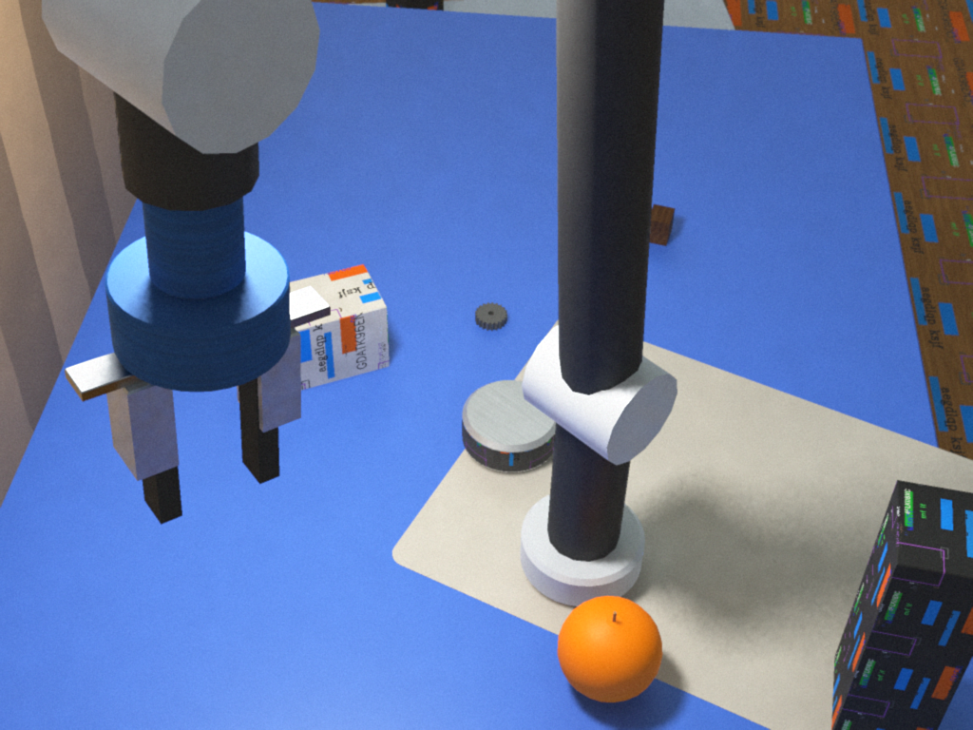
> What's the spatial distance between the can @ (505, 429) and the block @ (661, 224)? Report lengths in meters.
0.333
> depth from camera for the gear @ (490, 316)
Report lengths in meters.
1.317
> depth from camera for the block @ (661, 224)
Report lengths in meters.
1.394
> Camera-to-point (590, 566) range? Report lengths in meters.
1.078
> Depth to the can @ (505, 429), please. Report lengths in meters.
1.179
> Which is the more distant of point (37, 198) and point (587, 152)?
point (37, 198)
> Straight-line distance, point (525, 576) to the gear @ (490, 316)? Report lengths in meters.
0.299
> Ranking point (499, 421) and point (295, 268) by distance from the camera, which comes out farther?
point (295, 268)
